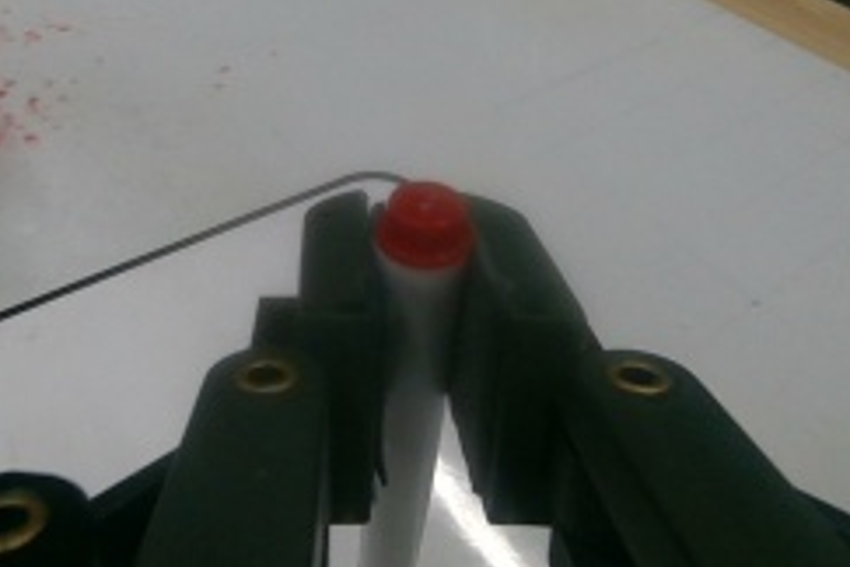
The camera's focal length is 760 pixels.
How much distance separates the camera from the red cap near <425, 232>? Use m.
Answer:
Roughly 0.088 metres.
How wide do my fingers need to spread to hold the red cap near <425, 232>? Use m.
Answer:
Roughly 0.011 metres.
